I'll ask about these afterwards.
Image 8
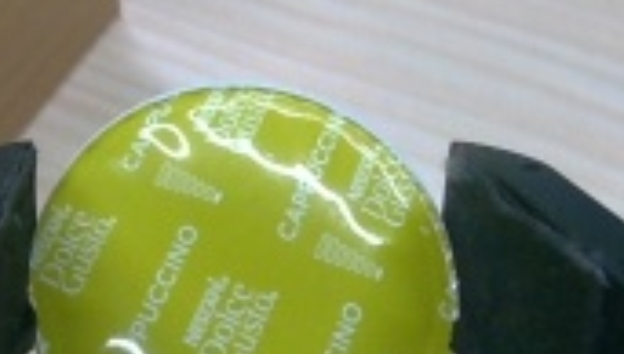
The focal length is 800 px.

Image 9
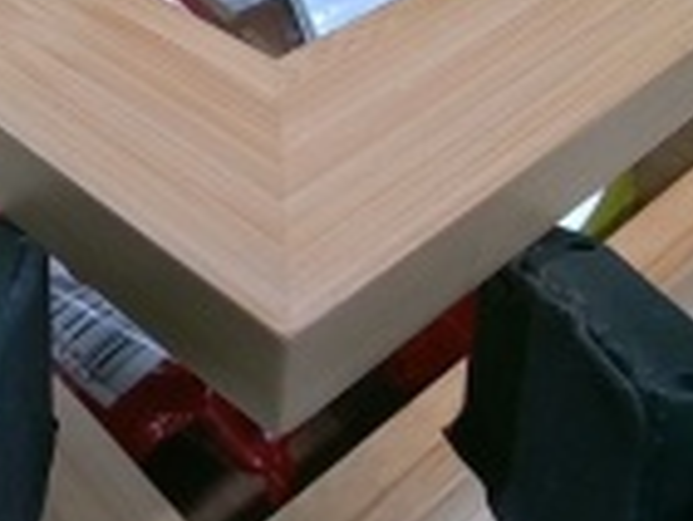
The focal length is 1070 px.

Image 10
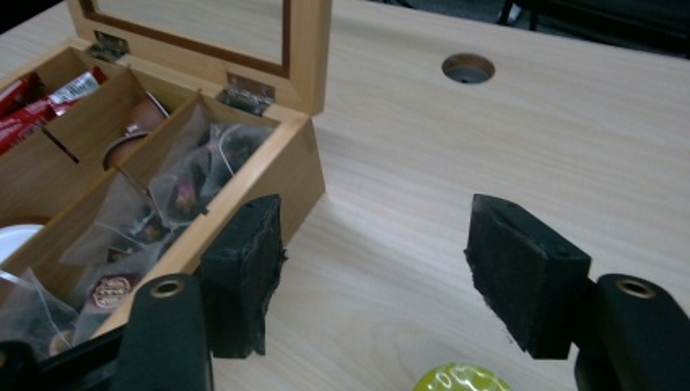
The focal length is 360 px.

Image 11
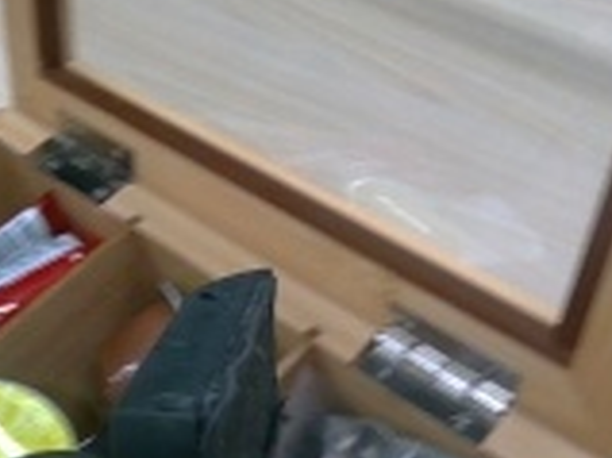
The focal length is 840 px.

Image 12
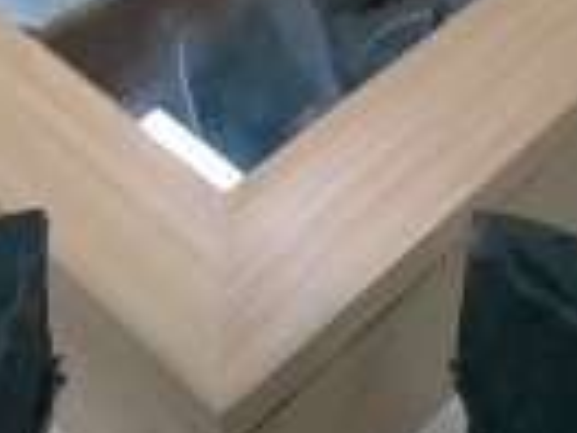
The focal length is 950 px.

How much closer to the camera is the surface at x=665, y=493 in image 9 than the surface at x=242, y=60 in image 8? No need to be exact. 16 cm.
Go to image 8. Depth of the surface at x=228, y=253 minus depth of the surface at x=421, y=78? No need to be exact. -16 cm.
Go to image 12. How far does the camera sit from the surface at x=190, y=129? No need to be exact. 18 cm.
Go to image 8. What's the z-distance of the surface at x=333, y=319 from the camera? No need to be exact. 8 cm.
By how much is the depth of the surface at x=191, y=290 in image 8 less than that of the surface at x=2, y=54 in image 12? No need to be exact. 6 cm.
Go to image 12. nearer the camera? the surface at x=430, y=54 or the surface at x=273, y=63 The surface at x=430, y=54.
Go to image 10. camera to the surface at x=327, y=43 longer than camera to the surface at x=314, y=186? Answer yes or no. No.
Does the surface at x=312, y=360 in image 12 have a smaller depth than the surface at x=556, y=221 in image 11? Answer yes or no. Yes.
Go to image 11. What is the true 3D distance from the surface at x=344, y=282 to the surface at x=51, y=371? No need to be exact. 9 cm.
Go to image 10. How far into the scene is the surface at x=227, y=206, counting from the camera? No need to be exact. 17 cm.
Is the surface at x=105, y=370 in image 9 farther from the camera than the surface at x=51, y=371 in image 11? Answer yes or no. No.
